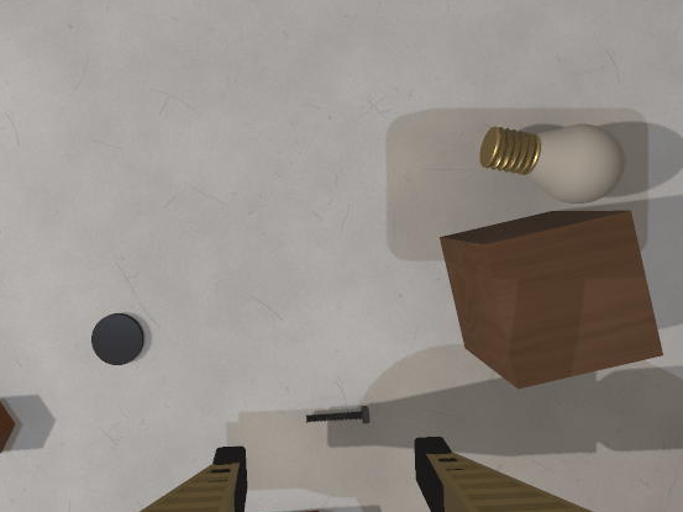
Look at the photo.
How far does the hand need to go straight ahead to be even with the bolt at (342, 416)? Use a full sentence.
The forward distance from the fingertips along the tool axis to the bolt at (342, 416) is 0.8 in.
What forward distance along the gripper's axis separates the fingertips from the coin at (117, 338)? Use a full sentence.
In the gripper's forward direction, the gap from the tips to the coin at (117, 338) measures 0.9 in.
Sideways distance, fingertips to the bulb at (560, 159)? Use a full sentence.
The lateral move that lines the hand up with the bulb at (560, 159) is 2.8 in right.
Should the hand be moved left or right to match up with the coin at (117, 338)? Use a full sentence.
Relative to the end effector, the coin at (117, 338) falls on the left.
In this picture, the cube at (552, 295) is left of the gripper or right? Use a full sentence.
To bring the tool in line with the cube at (552, 295), nudge it right.
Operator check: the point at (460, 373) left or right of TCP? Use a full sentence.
Relative to the gripper, the point at (460, 373) is on the right.
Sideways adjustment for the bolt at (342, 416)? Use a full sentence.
Laterally, the bolt at (342, 416) lies away from the gripper tips by 0.2 in right.
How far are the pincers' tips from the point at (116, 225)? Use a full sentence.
The point at (116, 225) sits 4.2 in from the gripper's fingertips.
